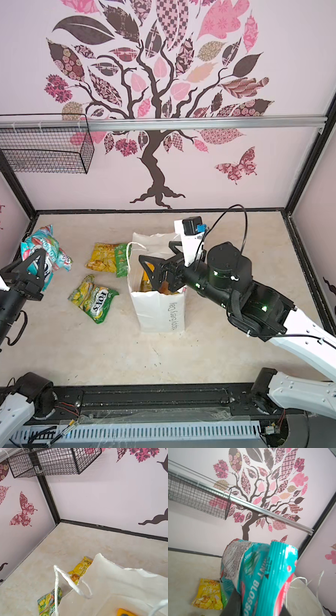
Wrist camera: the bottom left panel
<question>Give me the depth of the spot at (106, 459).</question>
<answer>approx. 63.7 cm</answer>
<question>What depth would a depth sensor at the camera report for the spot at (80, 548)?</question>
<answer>approx. 73.6 cm</answer>
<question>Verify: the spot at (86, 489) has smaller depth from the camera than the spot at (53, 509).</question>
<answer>yes</answer>
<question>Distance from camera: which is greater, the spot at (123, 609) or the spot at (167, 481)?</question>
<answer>the spot at (167, 481)</answer>
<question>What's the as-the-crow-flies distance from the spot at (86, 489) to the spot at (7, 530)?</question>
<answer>approx. 42.9 cm</answer>
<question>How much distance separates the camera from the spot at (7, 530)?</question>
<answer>approx. 71.8 cm</answer>
